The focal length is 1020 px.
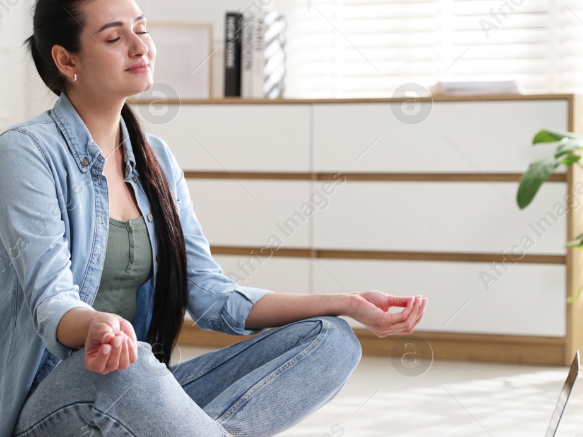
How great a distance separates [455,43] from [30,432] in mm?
2468

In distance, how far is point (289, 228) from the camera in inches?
128

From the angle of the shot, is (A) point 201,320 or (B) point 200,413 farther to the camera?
(A) point 201,320

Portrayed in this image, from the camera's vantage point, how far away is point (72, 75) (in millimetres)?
1643

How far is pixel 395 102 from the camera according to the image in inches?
124

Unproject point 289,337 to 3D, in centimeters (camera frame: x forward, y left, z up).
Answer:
(166, 0, -19)

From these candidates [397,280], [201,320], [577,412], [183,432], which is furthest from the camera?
[397,280]

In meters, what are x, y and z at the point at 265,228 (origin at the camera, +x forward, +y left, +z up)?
(3.28, 0.08, -0.03)

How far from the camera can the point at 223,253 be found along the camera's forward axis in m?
3.35

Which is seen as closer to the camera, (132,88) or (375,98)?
(132,88)

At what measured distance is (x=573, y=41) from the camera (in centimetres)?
346

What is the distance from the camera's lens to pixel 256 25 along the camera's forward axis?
3482 mm

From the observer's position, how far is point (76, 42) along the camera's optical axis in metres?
1.62

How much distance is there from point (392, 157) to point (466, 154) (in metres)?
0.23

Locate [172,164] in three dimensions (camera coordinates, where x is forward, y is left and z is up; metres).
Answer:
(1.82, 0.21, 0.10)

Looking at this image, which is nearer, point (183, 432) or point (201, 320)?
point (183, 432)

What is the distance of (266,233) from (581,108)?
1039mm

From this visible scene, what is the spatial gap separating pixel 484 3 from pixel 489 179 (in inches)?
31.2

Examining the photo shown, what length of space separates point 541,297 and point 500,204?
302mm

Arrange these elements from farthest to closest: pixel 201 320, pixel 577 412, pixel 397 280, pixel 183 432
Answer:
1. pixel 397 280
2. pixel 577 412
3. pixel 201 320
4. pixel 183 432

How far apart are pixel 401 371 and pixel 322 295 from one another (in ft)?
4.20

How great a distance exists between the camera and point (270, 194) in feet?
10.8

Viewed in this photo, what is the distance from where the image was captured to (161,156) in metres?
1.80
